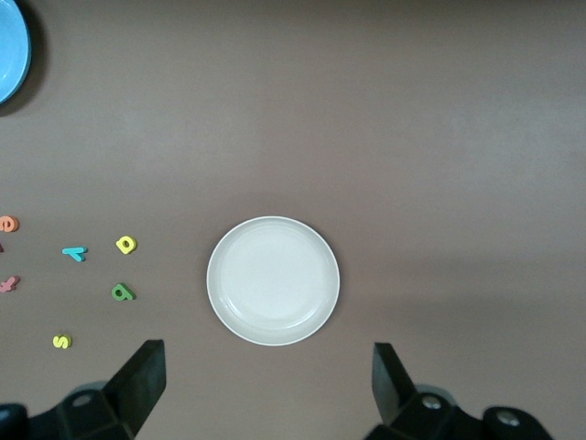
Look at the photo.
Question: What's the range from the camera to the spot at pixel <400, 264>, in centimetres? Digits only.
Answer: 54.2

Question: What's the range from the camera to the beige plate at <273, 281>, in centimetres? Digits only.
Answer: 54.7

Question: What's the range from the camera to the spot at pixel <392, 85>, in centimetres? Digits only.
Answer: 51.4

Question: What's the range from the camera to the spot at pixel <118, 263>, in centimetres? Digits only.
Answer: 55.9

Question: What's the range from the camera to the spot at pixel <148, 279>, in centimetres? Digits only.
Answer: 56.0

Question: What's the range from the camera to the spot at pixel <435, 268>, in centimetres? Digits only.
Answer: 54.0

